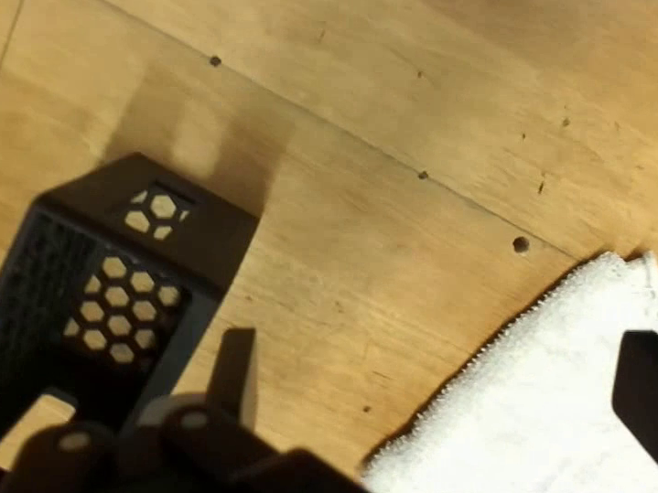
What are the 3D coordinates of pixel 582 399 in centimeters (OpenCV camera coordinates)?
(14.9, 9.0, 39.6)

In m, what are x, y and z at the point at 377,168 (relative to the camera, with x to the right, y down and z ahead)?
(0.027, -0.043, 0.375)

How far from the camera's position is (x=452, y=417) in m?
0.41

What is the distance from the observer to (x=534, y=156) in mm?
375

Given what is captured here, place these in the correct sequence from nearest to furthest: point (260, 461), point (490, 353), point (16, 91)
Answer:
point (260, 461) → point (16, 91) → point (490, 353)

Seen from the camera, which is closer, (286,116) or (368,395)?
(286,116)

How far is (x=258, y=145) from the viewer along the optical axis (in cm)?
37.1

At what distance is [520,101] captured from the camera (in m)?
0.37

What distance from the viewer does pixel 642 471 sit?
1.336ft

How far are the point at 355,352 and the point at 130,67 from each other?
20.6 centimetres

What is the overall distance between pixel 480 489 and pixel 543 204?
18.1 cm

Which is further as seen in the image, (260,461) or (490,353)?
(490,353)

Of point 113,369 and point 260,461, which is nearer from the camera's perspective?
point 260,461

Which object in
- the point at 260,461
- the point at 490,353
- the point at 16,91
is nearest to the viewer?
the point at 260,461

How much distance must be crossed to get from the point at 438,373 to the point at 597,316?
0.10m

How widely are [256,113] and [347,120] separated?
0.163 ft

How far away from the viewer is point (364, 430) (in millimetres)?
414

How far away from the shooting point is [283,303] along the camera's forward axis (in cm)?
39.3

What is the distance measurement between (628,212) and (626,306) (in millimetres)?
53

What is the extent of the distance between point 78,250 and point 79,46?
0.361ft

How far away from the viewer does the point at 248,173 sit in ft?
1.23

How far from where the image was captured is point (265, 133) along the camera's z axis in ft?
1.21

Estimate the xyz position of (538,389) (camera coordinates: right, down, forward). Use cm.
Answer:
(12.3, 8.4, 39.6)
